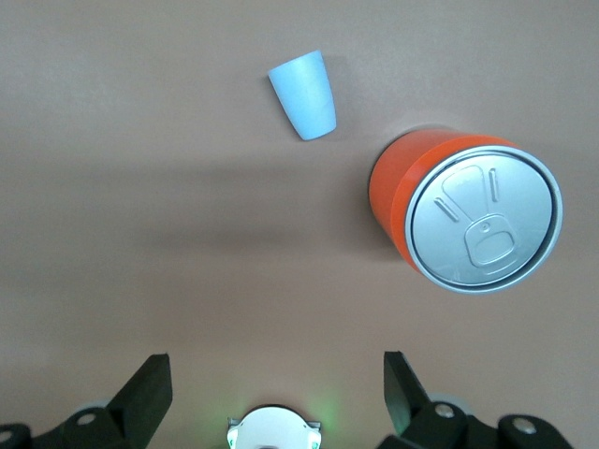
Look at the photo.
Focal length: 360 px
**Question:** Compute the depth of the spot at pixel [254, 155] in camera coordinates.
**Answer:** 0.574 meters

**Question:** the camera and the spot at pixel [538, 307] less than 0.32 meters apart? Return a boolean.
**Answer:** False

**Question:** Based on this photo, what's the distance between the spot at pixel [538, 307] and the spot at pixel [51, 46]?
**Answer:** 0.895 meters

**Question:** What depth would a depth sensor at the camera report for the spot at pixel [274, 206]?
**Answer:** 0.596 meters

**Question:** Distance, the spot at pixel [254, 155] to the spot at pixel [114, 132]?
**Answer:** 0.224 meters

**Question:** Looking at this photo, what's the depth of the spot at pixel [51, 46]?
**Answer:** 0.536 meters

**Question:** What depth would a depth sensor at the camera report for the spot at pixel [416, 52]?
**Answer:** 0.521 meters

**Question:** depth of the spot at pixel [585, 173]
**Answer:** 0.559 meters

